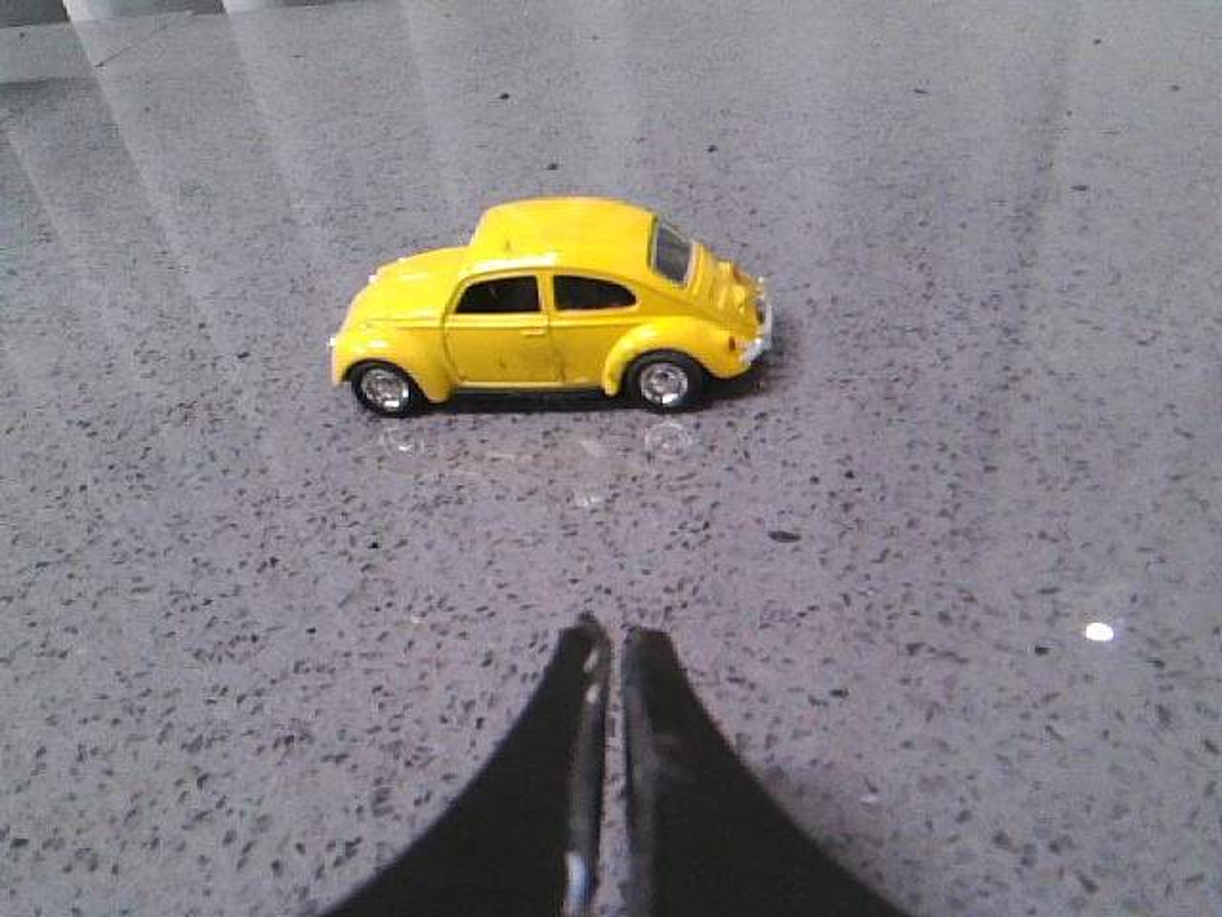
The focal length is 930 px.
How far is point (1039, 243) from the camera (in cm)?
26.5
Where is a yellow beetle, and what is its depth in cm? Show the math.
Pixel: (569, 295)
Opposite edges: (351, 309), (769, 300)
Apparent size = sqrt((769 - 351)^2 + (309 - 300)^2) = 418 px
True size: about 10.5 cm
Distance from the camera = focal length * true size / apparent size = 930 * 10.5 / 418 = 23.4 cm
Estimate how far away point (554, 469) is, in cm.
21.2
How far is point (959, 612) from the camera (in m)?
0.166
